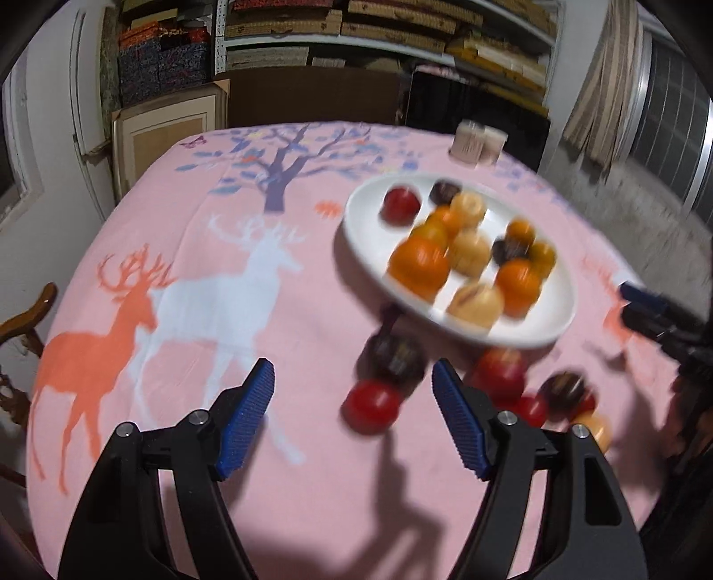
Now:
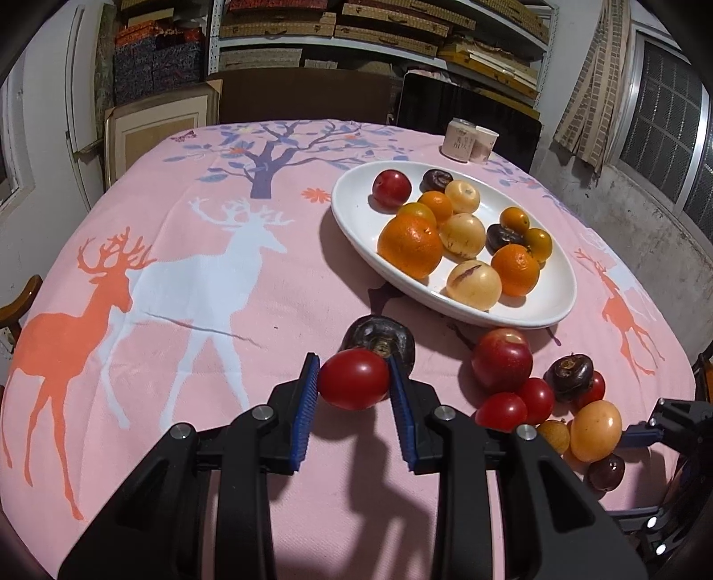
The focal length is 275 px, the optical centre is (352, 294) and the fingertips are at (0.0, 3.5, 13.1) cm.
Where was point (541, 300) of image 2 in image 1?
[541, 315]
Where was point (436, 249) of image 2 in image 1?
[443, 269]
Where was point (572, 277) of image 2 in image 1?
[573, 290]
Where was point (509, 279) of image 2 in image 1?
[511, 295]
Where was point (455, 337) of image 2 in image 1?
[457, 356]
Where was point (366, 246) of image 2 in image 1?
[377, 266]
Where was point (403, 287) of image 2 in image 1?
[411, 309]
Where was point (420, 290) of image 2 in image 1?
[426, 313]
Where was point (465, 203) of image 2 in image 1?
[471, 217]
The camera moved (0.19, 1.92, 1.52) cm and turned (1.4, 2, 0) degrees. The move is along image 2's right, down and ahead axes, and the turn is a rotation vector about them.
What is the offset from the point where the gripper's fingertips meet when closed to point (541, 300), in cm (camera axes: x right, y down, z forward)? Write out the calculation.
Same point in image 1: (541, 315)
Lens distortion: too large to triangulate
Estimated depth: about 21.1 cm
Right of the camera: about 17.5 cm
Down from the camera: about 0.6 cm
From the fingertips = (right, down, depth) - fingertips = (17.5, 0.6, 21.1) - (0.0, 3.5, 13.1) = (17.5, -2.9, 8.0) cm
Would the fingertips close on that exact spot? no
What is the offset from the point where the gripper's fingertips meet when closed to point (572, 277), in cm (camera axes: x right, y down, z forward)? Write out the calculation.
Same point in image 1: (573, 290)
Lens distortion: too large to triangulate
Estimated depth: about 20.6 cm
Right of the camera: about 21.6 cm
Down from the camera: about -1.6 cm
From the fingertips = (right, down, depth) - fingertips = (21.6, -1.6, 20.6) - (0.0, 3.5, 13.1) = (21.6, -5.1, 7.5) cm
Would the fingertips close on that exact spot? no
